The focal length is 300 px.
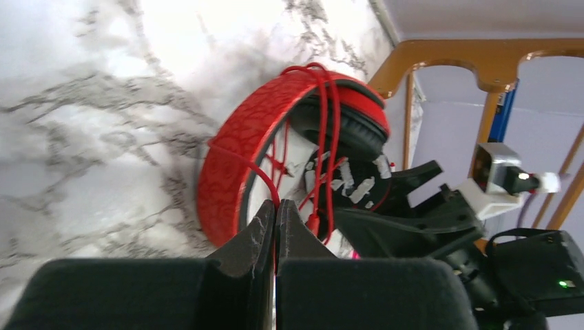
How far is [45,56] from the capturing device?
117 millimetres

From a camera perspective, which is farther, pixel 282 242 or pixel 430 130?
pixel 430 130

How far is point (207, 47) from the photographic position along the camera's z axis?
0.594 feet

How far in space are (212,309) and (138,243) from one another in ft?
0.505

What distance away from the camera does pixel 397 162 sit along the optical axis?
63.8 cm

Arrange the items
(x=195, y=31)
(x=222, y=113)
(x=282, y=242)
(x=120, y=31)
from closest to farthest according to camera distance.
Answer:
(x=282, y=242) → (x=120, y=31) → (x=195, y=31) → (x=222, y=113)

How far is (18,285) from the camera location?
12.5 centimetres

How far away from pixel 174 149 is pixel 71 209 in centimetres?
5.9

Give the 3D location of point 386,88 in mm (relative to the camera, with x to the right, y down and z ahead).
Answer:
(126, -111, 410)

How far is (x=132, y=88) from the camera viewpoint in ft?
0.486

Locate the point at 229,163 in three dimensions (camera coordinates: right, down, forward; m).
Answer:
(-0.037, -0.003, 0.169)

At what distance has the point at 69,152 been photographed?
0.130 meters

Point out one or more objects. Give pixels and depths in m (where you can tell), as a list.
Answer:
- red headset [234,158]: 0.167 m
- red cable [324,137]

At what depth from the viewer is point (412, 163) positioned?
0.920 meters

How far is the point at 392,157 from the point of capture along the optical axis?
2.004 feet

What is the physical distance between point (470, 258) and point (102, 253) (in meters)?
0.304

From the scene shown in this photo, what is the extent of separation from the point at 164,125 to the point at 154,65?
3.2 cm

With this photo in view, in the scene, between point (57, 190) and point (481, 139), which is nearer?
point (57, 190)
